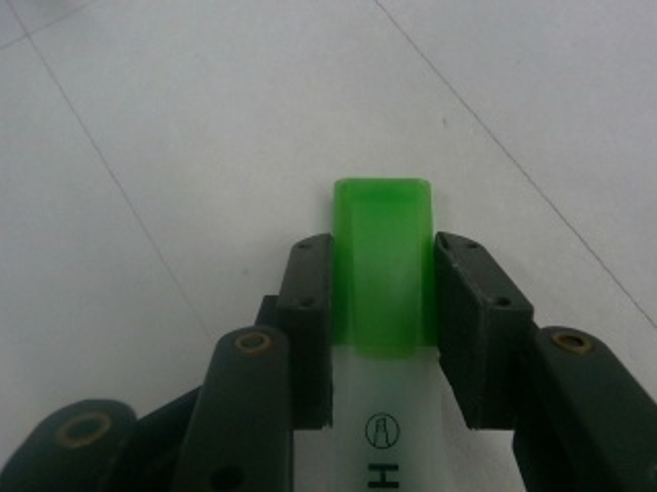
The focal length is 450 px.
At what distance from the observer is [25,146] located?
0.409 feet

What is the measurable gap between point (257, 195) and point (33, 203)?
0.060m

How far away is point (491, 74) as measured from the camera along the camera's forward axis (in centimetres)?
12.7

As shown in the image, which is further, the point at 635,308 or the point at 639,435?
the point at 635,308

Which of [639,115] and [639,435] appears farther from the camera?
[639,115]

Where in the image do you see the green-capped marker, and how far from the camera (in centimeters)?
(382, 259), 8.7 centimeters

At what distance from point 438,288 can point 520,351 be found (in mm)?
22

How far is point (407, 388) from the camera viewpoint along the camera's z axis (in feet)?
0.283

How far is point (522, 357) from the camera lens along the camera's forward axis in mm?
68

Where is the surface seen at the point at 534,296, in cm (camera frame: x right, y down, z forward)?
(5.2, 1.3, 11.1)

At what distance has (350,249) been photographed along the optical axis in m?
0.088

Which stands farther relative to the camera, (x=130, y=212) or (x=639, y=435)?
(x=130, y=212)

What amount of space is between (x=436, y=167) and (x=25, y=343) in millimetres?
114

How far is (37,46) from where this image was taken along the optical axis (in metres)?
0.132

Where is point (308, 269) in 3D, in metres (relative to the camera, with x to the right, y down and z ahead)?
(-0.003, 0.004, 0.082)

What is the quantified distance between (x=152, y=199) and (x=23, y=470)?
0.268 ft

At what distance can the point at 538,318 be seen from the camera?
0.109m

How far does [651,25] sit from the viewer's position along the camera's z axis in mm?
130
